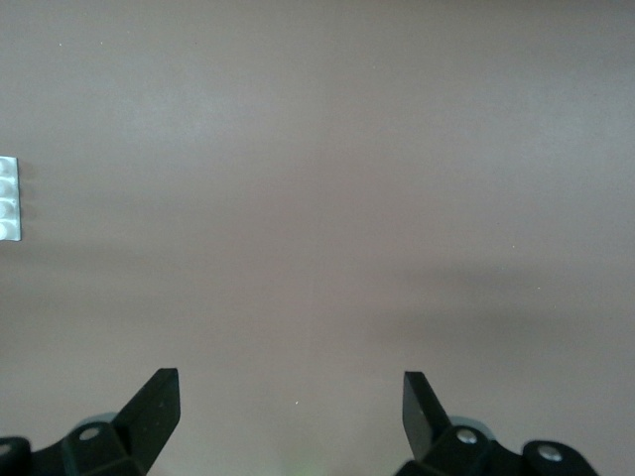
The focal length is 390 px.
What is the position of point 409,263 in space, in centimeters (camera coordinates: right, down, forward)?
(13.5, 3.6, 58.3)

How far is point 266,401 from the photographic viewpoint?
62.6 cm

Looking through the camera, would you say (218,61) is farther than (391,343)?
No

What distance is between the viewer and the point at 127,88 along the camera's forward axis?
1.808ft

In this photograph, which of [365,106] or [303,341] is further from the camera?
[303,341]

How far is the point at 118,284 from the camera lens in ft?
1.969

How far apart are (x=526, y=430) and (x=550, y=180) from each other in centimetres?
40.4

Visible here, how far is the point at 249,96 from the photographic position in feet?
1.799

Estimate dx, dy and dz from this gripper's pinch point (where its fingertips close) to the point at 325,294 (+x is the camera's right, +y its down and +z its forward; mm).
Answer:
(20, 24, 430)

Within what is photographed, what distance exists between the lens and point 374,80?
1.774 feet

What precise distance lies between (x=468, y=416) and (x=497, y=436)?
0.060m

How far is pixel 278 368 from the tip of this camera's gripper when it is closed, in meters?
0.479

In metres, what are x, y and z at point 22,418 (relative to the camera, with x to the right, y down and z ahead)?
(-0.502, 0.303, 0.643)

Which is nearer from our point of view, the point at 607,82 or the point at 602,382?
the point at 607,82

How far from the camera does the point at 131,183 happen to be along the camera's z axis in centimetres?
57.4

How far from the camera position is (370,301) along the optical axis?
594 millimetres

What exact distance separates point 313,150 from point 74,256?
1.331 ft

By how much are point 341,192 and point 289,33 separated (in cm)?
23.5

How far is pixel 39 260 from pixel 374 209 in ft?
1.734

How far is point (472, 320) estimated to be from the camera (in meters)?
0.595

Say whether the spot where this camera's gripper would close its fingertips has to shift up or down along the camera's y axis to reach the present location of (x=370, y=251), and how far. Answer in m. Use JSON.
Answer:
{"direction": "up", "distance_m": 0.042}

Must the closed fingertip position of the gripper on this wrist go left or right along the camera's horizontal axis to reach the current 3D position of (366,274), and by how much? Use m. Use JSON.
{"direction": "right", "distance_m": 0.082}

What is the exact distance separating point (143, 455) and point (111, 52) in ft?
1.945

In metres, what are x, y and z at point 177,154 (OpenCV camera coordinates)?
(-0.211, -0.126, 0.565)

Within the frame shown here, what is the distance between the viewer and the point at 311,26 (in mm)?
530
